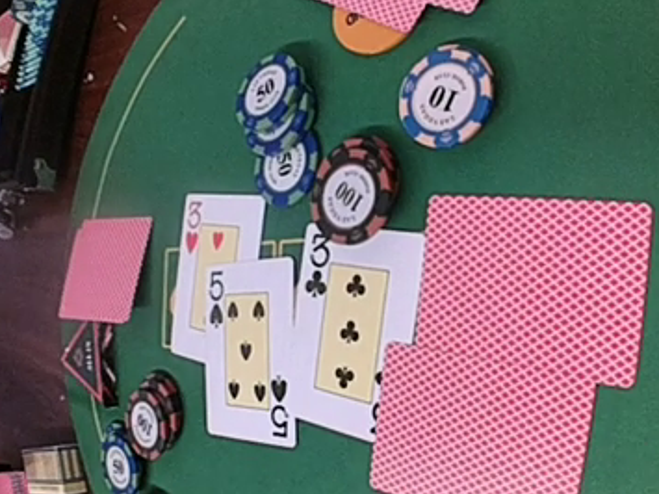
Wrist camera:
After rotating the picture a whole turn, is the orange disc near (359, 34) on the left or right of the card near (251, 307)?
right

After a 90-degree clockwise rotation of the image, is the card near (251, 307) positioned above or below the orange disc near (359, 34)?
above

